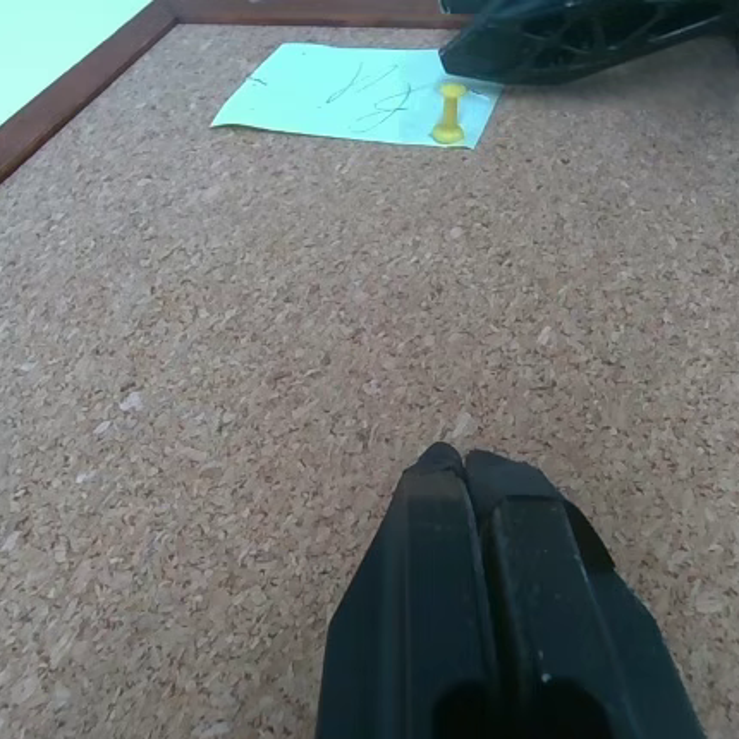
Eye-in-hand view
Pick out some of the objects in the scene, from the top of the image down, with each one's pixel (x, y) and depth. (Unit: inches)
light blue paper note: [384, 95]; 7.3 in
yellow push pin: [447, 131]; 6.7 in

